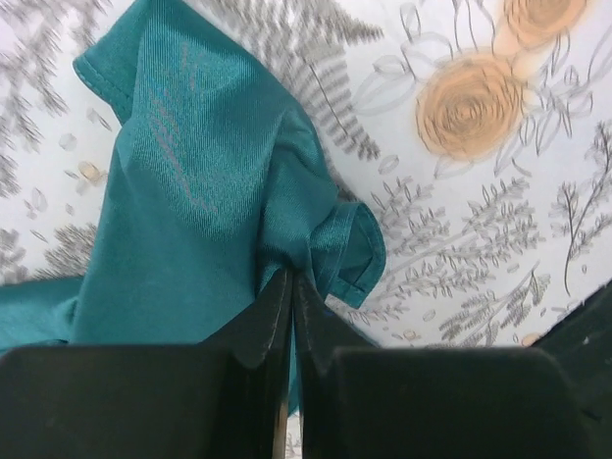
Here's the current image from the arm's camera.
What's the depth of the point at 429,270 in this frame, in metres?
approximately 0.189 metres
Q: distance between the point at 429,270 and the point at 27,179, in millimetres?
approximately 191 millimetres
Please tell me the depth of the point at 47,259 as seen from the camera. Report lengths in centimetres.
approximately 19.1 centimetres
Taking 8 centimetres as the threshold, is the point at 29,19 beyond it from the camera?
yep
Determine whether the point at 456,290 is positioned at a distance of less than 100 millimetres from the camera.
nope
